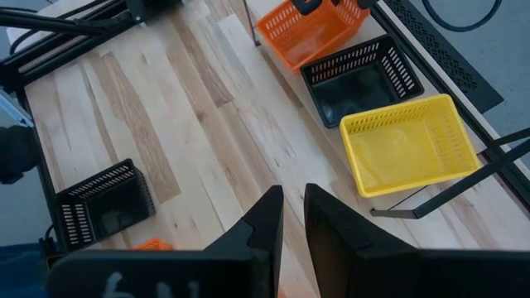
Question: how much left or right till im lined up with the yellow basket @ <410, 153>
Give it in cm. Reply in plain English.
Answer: From here, 20.5 cm right.

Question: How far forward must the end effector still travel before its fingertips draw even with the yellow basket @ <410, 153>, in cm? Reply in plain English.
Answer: 28.2 cm more.

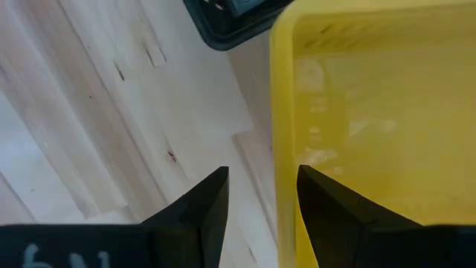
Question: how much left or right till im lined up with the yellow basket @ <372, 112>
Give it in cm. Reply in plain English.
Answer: From here, 7.2 cm right.

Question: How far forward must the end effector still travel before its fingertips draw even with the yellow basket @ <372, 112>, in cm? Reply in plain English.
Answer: 5.1 cm more.

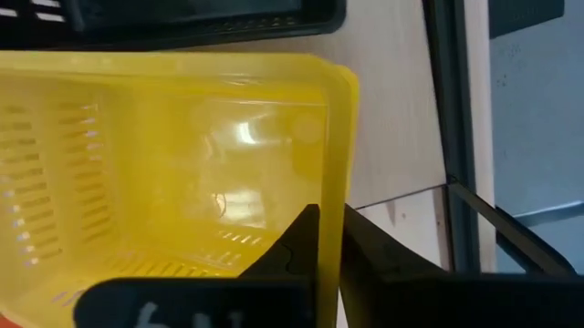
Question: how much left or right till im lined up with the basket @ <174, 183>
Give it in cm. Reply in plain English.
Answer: From here, 8.2 cm left.

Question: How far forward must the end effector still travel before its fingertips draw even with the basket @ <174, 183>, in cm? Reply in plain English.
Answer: 6.2 cm more.

